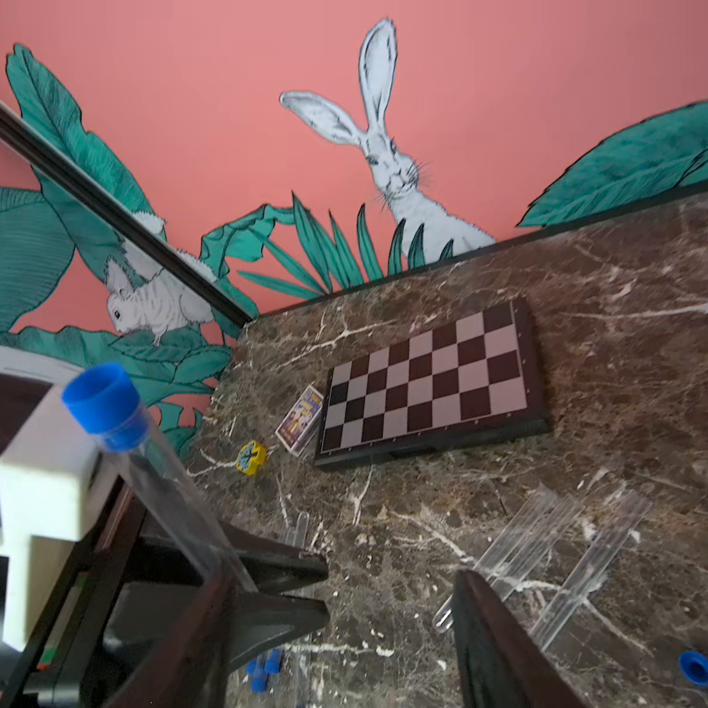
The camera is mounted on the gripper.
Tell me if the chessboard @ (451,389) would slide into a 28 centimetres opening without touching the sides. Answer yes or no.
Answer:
yes
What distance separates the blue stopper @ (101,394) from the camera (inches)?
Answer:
3.9
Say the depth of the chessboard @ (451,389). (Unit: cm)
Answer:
43.5
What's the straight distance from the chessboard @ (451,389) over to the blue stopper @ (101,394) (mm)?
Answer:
384
